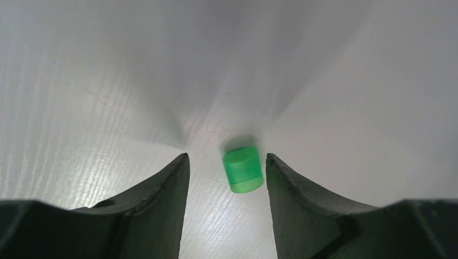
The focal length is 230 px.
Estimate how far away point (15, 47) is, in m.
0.105
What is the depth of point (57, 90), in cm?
11.9
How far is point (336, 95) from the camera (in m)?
0.165
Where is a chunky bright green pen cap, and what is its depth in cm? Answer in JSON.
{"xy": [241, 160], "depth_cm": 15.9}
